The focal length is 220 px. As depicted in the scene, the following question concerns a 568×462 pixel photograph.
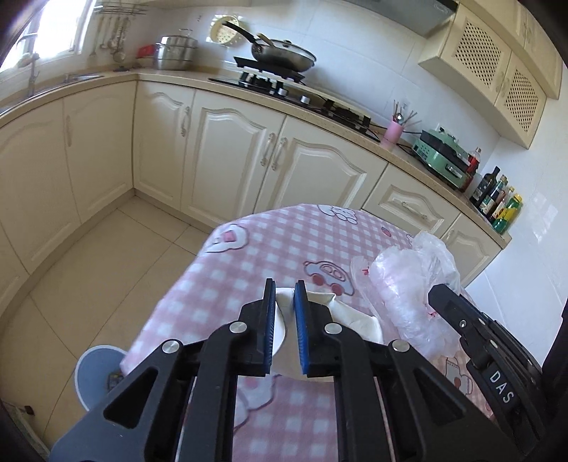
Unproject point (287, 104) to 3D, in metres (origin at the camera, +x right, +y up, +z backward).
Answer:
(0.012, 0.444, -0.679)

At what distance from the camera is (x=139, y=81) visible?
71.3 centimetres

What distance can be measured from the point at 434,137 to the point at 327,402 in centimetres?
109.0

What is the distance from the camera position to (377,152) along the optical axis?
2.271 feet

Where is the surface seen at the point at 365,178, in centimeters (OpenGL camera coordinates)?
(30.4, 19.8, -76.2)

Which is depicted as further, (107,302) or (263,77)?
(263,77)

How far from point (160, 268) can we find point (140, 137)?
698 mm

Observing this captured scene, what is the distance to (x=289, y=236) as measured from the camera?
28.8cm

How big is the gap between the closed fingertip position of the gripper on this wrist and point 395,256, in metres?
0.10

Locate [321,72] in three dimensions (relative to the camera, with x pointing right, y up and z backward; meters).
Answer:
(0.214, 0.912, -1.009)

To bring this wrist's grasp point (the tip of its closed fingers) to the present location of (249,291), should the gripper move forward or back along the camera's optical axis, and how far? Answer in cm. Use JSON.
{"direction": "forward", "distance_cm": 7.8}

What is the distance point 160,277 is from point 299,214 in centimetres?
84.7

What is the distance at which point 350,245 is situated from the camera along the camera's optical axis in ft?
1.05

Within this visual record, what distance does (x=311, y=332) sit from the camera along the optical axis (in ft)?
0.26

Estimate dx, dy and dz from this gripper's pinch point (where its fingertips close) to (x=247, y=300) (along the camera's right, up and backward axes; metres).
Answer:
(-0.034, -0.031, -0.069)

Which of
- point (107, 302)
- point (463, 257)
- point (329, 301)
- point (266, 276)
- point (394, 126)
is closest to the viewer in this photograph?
point (329, 301)

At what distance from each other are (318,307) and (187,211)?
116.3 centimetres

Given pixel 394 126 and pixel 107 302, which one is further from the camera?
pixel 394 126

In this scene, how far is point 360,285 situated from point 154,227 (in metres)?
1.15

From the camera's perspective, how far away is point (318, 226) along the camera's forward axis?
12.86 inches

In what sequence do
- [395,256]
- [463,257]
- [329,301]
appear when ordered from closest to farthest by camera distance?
[329,301] < [395,256] < [463,257]

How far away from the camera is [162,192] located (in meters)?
1.08

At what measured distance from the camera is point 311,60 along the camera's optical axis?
0.80 metres

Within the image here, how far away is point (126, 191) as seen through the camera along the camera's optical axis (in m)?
1.07

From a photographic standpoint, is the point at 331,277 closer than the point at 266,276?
No

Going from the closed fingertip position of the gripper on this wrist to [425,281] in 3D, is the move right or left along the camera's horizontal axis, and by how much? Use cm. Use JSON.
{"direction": "right", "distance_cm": 10.9}

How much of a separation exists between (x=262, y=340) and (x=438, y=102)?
1473 mm
